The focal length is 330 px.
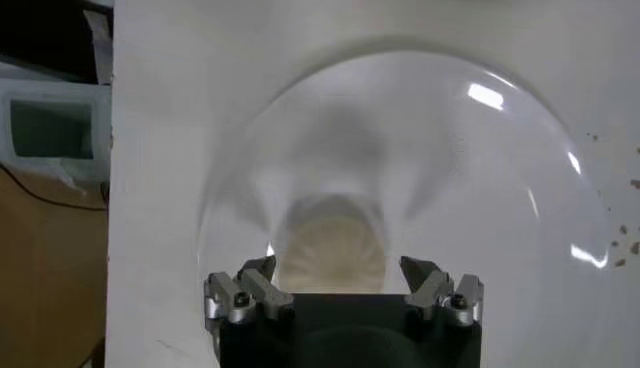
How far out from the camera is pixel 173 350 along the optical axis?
0.25 metres

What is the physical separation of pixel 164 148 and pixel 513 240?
0.29 m

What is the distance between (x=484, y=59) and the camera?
0.891 ft

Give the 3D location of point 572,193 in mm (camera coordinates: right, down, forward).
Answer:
(210, 7, 274)

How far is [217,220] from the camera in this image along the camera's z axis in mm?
243

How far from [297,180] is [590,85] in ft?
0.87

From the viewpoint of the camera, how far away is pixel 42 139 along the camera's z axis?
740 millimetres

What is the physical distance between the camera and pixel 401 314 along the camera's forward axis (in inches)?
5.91

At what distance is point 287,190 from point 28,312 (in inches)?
43.90

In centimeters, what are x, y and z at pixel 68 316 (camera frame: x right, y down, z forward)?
(-73.6, 37.8, 93.6)

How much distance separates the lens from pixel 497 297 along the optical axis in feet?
0.90

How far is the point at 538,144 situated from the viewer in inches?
10.29

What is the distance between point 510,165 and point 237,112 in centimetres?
22.6

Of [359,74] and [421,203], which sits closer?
[359,74]

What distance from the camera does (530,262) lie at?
0.904ft

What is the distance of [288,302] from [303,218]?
0.367 ft

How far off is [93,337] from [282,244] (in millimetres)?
1016

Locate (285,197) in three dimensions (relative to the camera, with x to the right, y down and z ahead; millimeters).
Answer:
(-30, 9, 254)

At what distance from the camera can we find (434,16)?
0.27 metres

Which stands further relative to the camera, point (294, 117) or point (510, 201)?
point (510, 201)

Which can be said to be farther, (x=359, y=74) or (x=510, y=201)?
(x=510, y=201)
